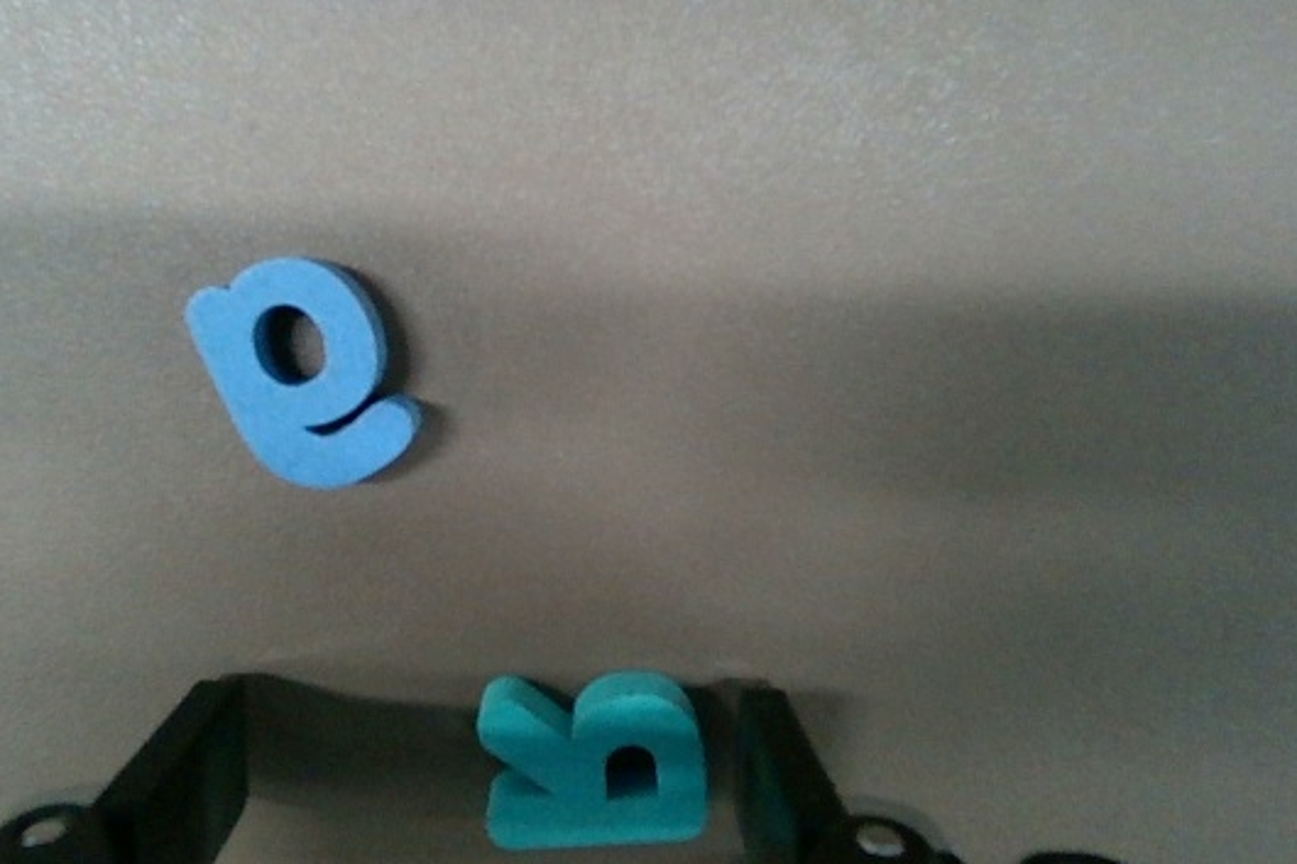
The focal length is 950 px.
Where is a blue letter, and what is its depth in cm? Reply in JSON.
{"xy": [304, 368], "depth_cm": 13.5}
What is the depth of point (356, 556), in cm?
14.1
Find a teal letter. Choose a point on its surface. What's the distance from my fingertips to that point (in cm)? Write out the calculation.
Where the fingertips would meet: pixel (491, 743), depth ~ 16.4 cm
Teal letter: pixel (600, 762), depth ~ 14.0 cm
Ahead = object depth - fingertip depth = 14.0 - 16.4 = -2.4 cm
Right of the fingertips ~ 1.8 cm
Down from the fingertips ~ -0.7 cm
Straight-line distance = sqrt(ahead**2 + right**2 + down**2) = sqrt((-2.4)**2 + 1.8**2 + (-0.7)**2) = 3.1 cm
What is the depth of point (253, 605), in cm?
14.3
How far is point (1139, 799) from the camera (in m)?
0.148
